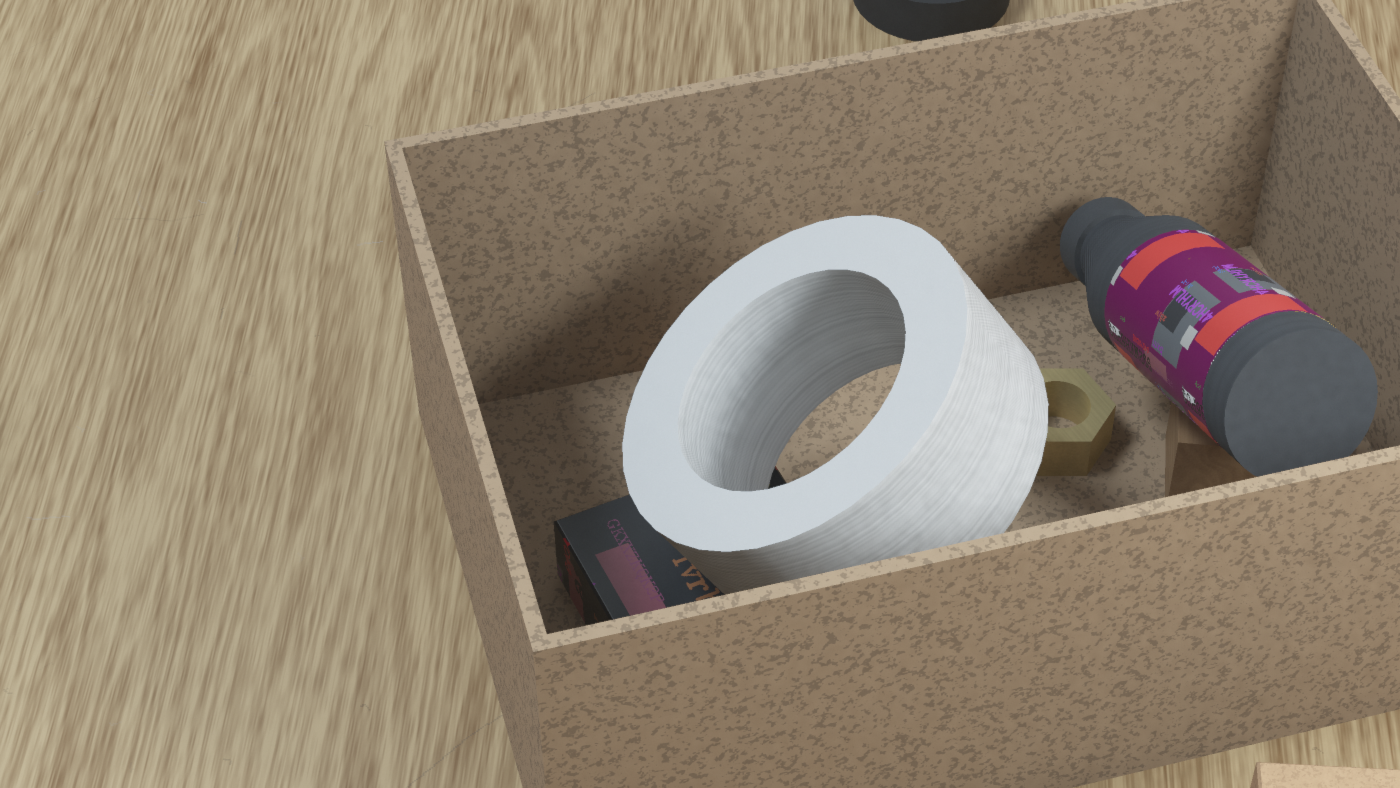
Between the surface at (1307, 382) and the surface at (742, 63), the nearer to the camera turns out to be the surface at (1307, 382).
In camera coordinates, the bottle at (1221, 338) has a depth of 76 centimeters.
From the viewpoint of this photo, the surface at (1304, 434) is 76 centimeters away.
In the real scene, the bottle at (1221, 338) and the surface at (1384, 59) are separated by 29 centimeters, point to point.
